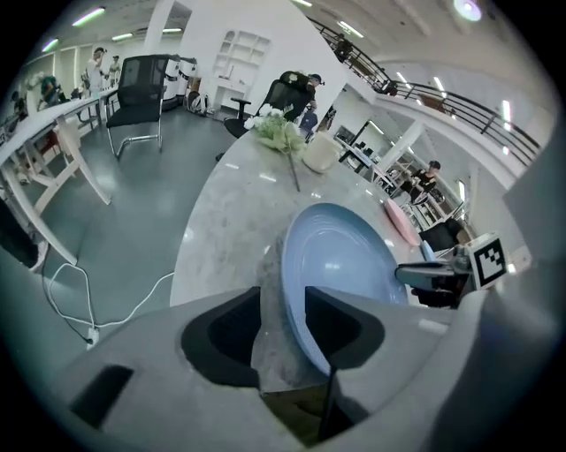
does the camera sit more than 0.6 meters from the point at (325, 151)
nope
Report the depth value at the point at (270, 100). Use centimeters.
114.9
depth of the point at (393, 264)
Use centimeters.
17.9
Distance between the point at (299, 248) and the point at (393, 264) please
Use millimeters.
175
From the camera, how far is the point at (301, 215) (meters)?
0.145
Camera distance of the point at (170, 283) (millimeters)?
578
